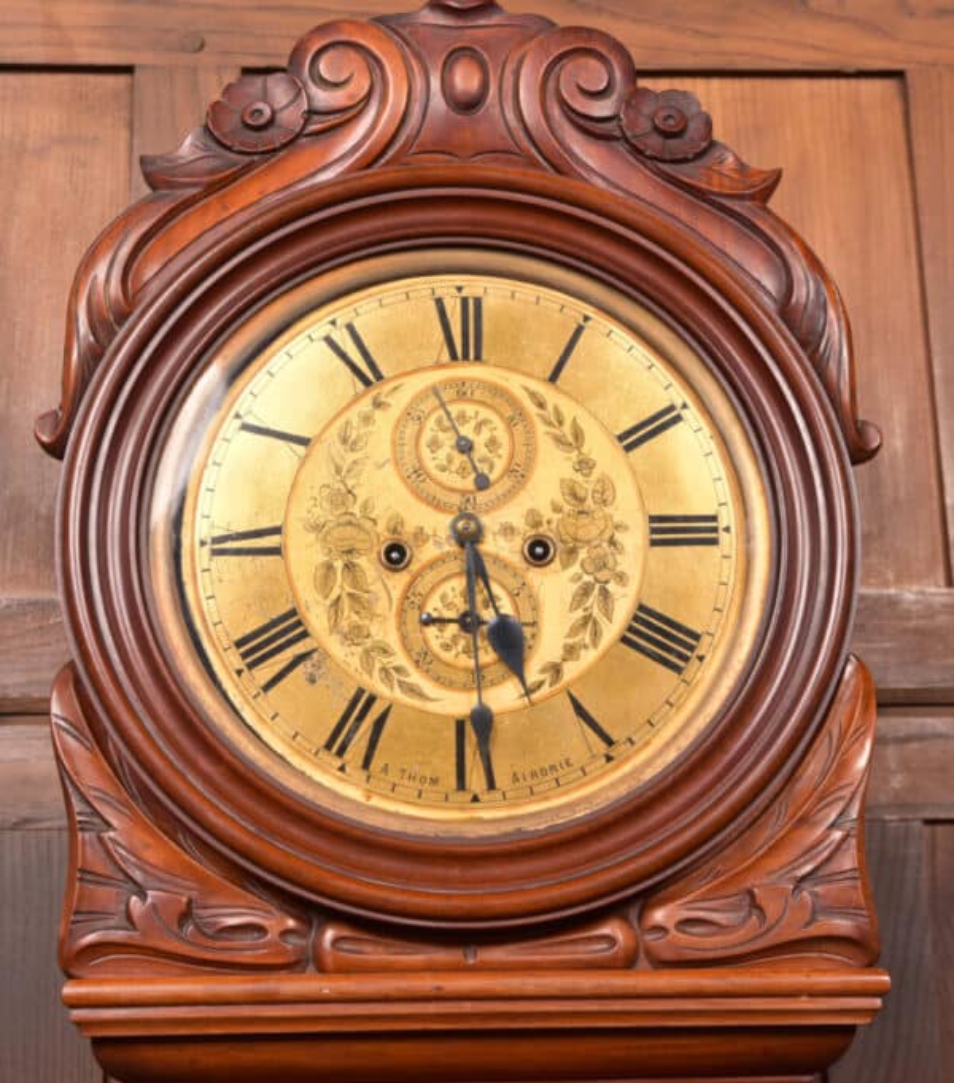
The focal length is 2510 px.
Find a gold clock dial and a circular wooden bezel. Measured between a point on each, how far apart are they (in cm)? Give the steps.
Gold clock dial: pixel (465, 543), depth ≈ 138.6 cm
Circular wooden bezel: pixel (396, 854), depth ≈ 132.7 cm
Difference in the image plane ≈ 16.9 cm
Depth difference = 138.6 - 132.7 = 5.9 cm
Straight-line distance = sqrt(difference in the image plane^2 + depth difference^2) = sqrt(16.9^2 + 5.9^2) = 17.9 cm
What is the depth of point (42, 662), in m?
1.552
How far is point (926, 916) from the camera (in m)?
1.535
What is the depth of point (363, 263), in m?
1.423
